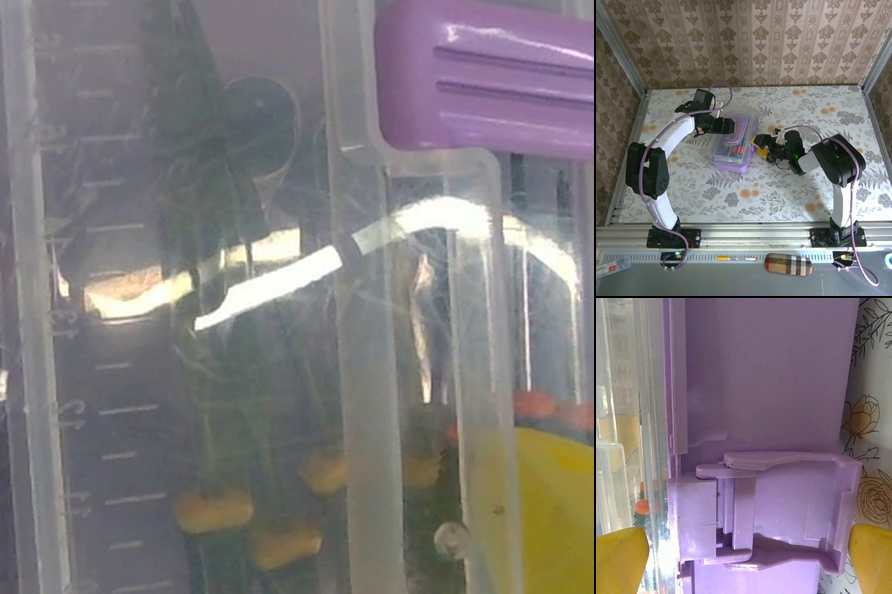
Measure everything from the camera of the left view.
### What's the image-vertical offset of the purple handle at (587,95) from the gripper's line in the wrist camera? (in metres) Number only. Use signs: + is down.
-0.041

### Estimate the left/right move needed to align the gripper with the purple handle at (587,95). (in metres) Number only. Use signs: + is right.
+0.063

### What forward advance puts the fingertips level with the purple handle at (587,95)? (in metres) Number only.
0.042

